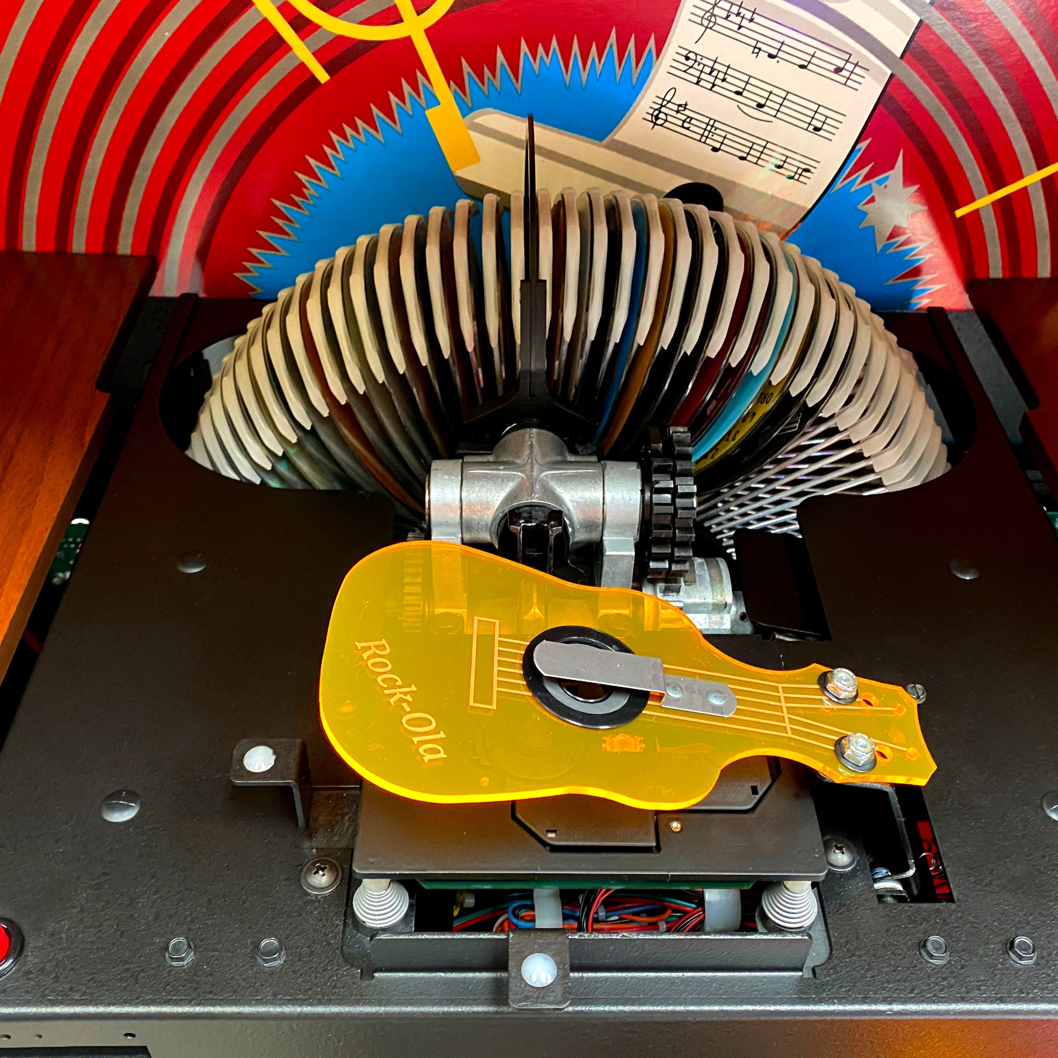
the stack of cd z distance from camera - 0.792m.
Euclidean distance the yellow acrylic guitar at (x=574, y=693) to the stack of cd at (x=606, y=359) - 0.201m.
the metal gear depth from viewpoint - 0.708m.
